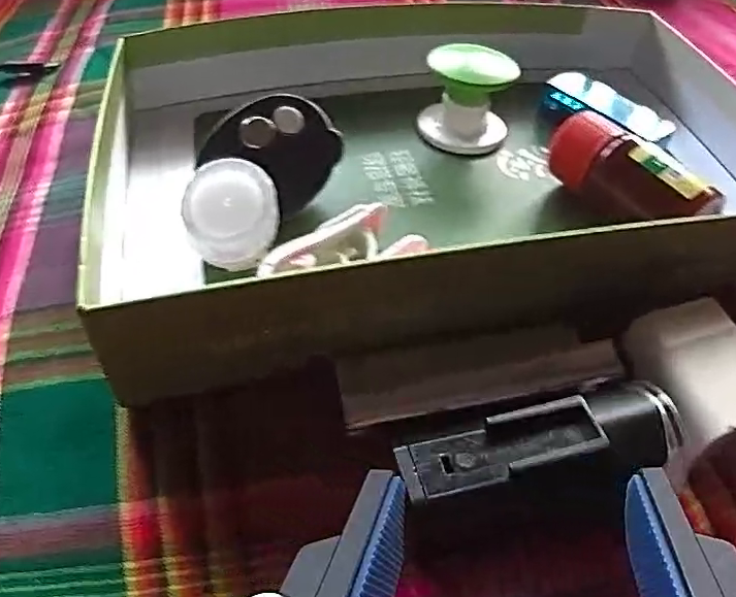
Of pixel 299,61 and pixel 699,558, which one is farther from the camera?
pixel 299,61
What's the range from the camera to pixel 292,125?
approximately 19.8 centimetres
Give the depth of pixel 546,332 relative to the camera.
approximately 16.3 centimetres
